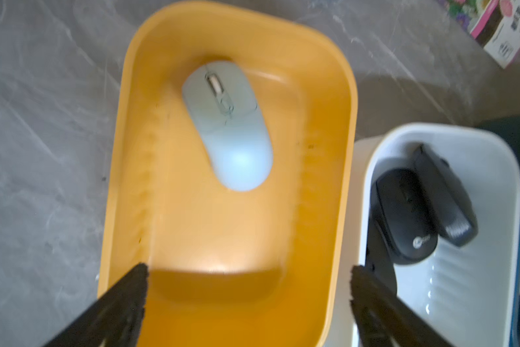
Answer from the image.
Taking image rows numbered from the top, is the row of the light blue mouse at <218, 96> minus the row of the black mouse at <398, 203> negative or positive?
1: negative 2: positive

1

Suppose you trimmed away the left half of the picture. Would most of the black mouse at <398, 203> remain?
1: no 2: yes

2

After spinning the image a half circle, would the black mouse at <398, 203> lie left or right of centre?
1: left 2: right

1

